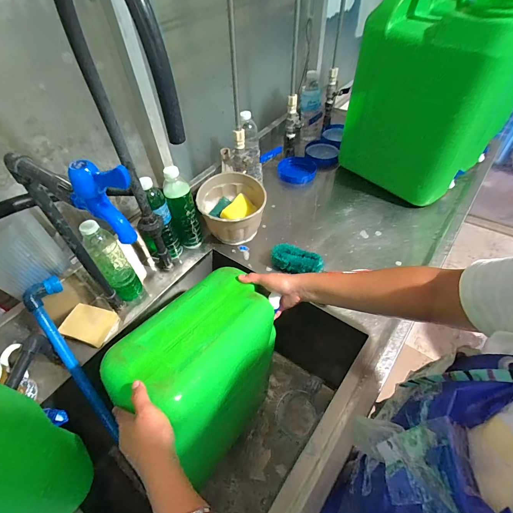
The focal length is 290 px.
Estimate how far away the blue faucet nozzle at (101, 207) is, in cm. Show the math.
Edges: (121, 165), (122, 243)
Physical span ~ 8.0 cm
Span in the image = sqrt((122 - 121)**2 + (243 - 165)**2) = 78 px
Distance = focal length * physical span / span in the image = 290 * 8.0 / 78 = 29.7 cm
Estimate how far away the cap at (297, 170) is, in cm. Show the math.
Edges: (277, 170), (316, 170)
Physical span ~ 12.7 cm
Span in the image = 316 - 277 = 39 px
Distance = focal length * physical span / span in the image = 290 * 12.7 / 39 = 94.4 cm
